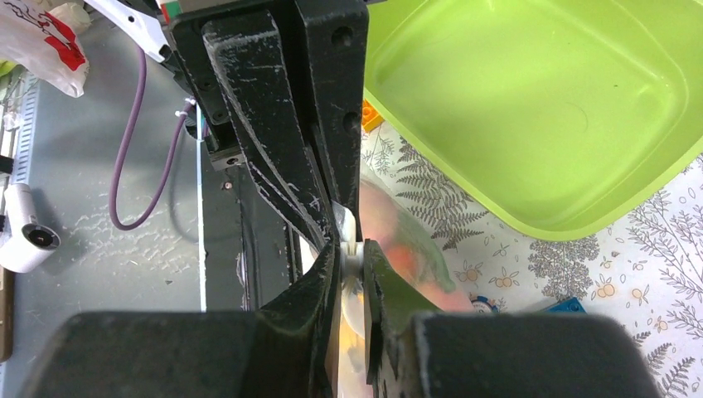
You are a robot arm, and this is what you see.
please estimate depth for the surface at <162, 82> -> I'd say 23.0 inches.
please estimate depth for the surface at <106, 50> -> I'd say 25.1 inches.
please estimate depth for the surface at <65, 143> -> I'd say 23.9 inches.
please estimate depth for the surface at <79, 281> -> I'd say 20.8 inches.
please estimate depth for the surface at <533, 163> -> I'd say 15.9 inches.
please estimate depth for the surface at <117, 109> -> I'd say 23.4 inches.
